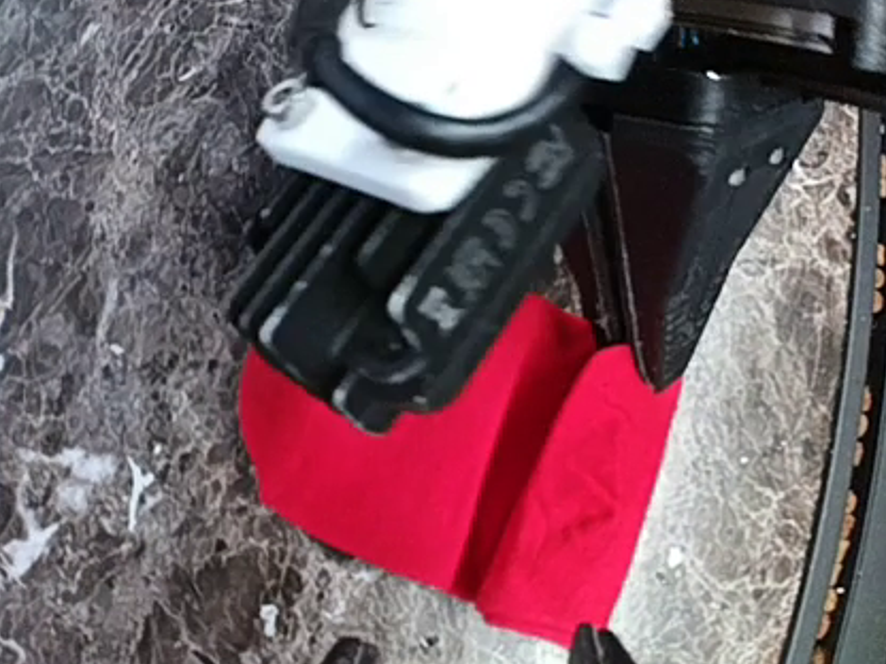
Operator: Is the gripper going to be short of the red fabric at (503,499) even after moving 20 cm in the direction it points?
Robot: No.
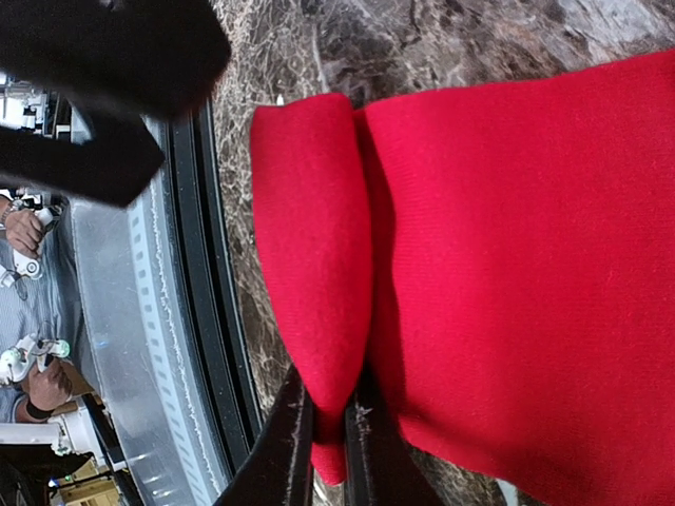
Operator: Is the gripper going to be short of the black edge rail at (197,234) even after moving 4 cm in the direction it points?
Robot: Yes.
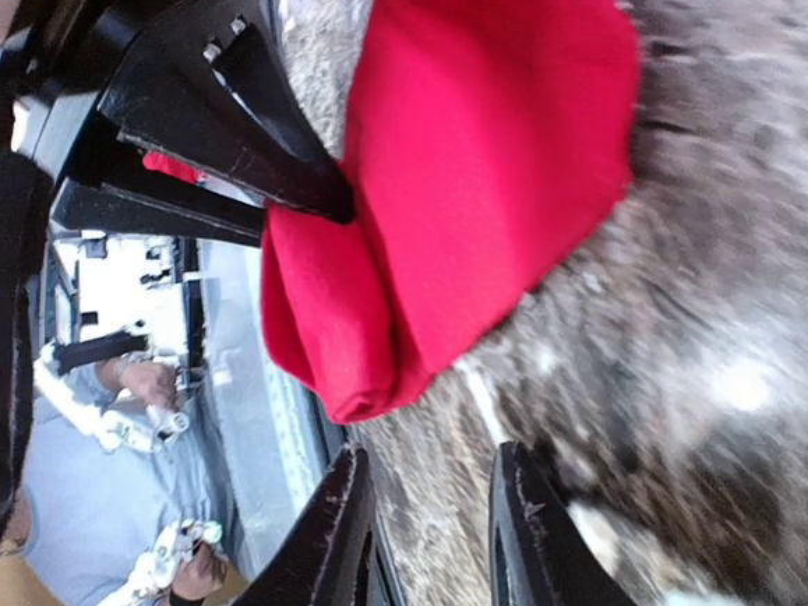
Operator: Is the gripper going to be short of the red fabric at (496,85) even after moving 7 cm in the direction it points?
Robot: No.
